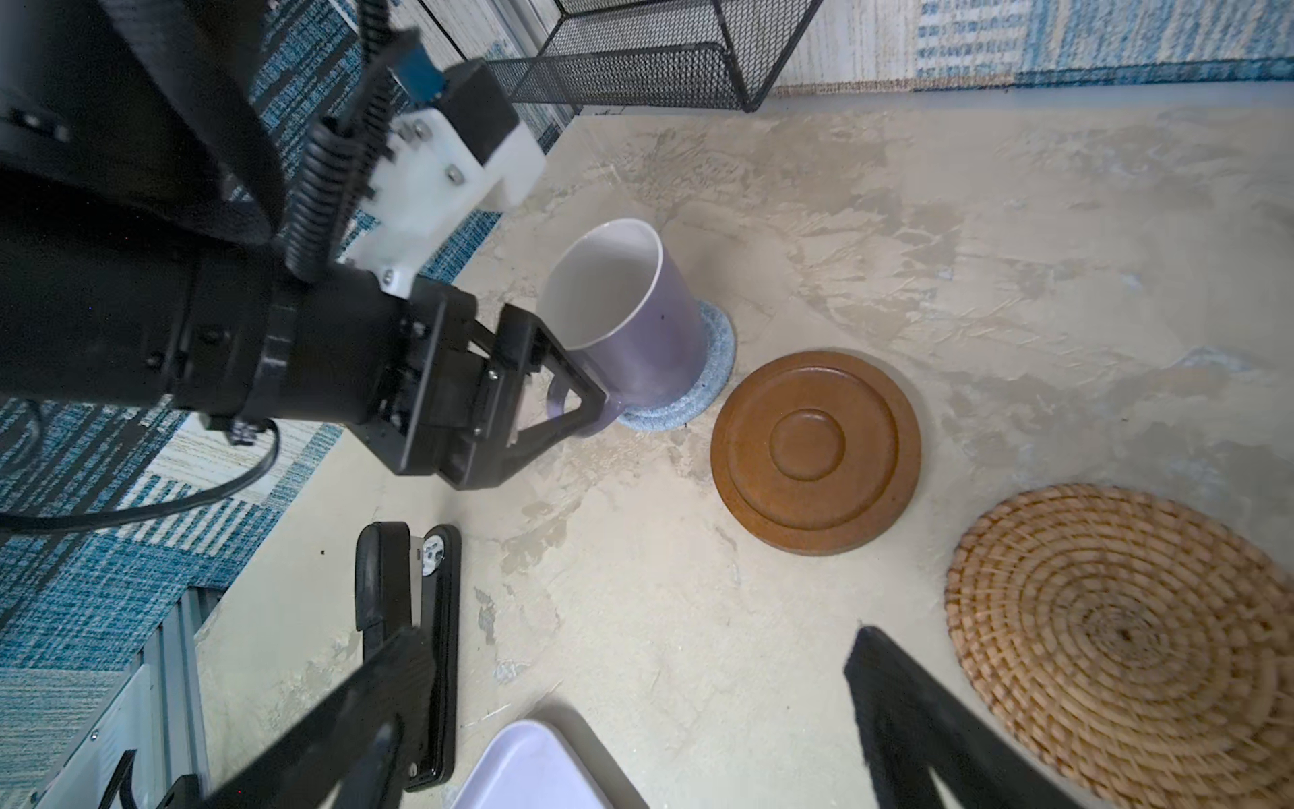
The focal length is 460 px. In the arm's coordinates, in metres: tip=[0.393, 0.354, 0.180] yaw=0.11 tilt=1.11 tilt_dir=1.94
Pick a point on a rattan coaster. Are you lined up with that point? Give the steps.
Rattan coaster: pixel (1121, 616)
Going straight down, the gripper lands at: (790, 691)
Error right in the image ≈ 0.129 m
Error up in the image ≈ 0.019 m
Image right, in the arm's axes = (cos(yaw), sin(yaw)) = (cos(0.11), sin(0.11)) = (0.994, 0.110)
Image up, in the arm's axes = (-sin(yaw), cos(yaw)) = (-0.110, 0.994)
Move = error right × image right + error up × image up = 0.129 × (0.994, 0.110) + 0.019 × (-0.110, 0.994) = (0.126, 0.033) m
Goal = tip + move = (0.393, 0.354) + (0.126, 0.033) = (0.519, 0.387) m
Distance to move = √(0.126² + 0.033²) = 0.130 m
Lined up (within 0.02 m)? 0.130 ≥ 0.02, so no
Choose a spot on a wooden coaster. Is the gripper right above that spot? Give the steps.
Wooden coaster: pixel (815, 445)
Going straight down, the gripper lands at: (790, 691)
Error right in the image ≈ 0.036 m
Error up in the image ≈ 0.108 m
Image right, in the arm's axes = (cos(yaw), sin(yaw)) = (cos(0.11), sin(0.11)) = (0.994, 0.110)
Image up, in the arm's axes = (-sin(yaw), cos(yaw)) = (-0.110, 0.994)
Move = error right × image right + error up × image up = 0.036 × (0.994, 0.110) + 0.108 × (-0.110, 0.994) = (0.024, 0.111) m
Goal = tip + move = (0.393, 0.354) + (0.024, 0.111) = (0.417, 0.465) m
Distance to move = √(0.024² + 0.111²) = 0.114 m
Lined up (within 0.02 m)? 0.114 ≥ 0.02, so no
